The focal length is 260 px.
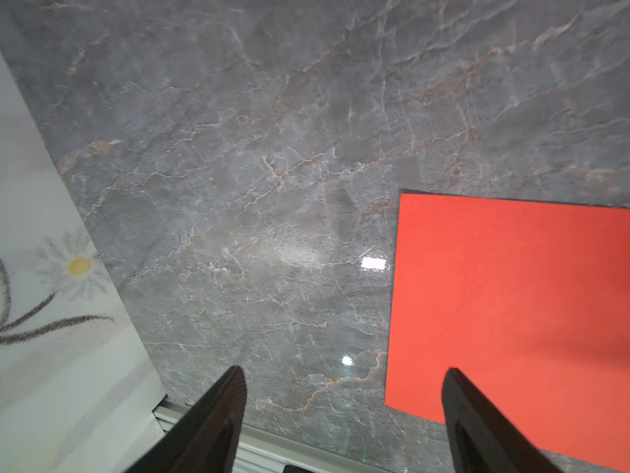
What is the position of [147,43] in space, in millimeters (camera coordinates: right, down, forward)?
(-103, -113, 175)

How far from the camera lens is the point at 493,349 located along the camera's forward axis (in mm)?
175

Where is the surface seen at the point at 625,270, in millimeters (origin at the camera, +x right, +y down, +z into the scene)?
(167, 17, 126)

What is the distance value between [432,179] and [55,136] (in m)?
0.304

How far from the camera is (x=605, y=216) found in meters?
0.120

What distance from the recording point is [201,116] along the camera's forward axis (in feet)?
0.599

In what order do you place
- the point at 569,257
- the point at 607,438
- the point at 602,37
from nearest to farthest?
the point at 602,37 < the point at 569,257 < the point at 607,438

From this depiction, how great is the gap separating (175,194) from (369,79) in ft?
0.554

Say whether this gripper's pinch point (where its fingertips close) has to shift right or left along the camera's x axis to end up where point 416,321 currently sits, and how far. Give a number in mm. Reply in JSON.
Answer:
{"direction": "right", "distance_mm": 66}

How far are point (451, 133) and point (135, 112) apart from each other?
0.699 ft

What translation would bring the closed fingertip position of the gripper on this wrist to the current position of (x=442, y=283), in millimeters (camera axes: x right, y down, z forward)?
(75, -21, 73)

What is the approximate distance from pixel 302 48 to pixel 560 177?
0.482 ft

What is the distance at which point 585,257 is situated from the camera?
0.431 ft

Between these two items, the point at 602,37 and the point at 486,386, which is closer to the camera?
the point at 602,37

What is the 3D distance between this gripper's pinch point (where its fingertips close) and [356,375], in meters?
0.157

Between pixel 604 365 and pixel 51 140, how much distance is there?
0.445m

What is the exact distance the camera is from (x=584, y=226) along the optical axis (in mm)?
126

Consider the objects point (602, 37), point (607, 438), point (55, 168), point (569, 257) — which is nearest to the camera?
point (602, 37)

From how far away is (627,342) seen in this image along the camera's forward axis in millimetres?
141

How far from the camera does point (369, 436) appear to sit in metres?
0.268

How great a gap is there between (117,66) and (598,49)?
0.880 feet

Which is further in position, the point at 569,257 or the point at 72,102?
the point at 72,102

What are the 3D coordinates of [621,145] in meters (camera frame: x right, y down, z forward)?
(0.141, -0.039, 0.108)

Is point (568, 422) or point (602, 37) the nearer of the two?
point (602, 37)

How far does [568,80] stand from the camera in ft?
0.348

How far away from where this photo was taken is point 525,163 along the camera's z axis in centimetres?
12.4

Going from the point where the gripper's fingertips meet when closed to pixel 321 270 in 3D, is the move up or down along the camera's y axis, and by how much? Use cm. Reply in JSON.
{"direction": "up", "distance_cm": 2.5}
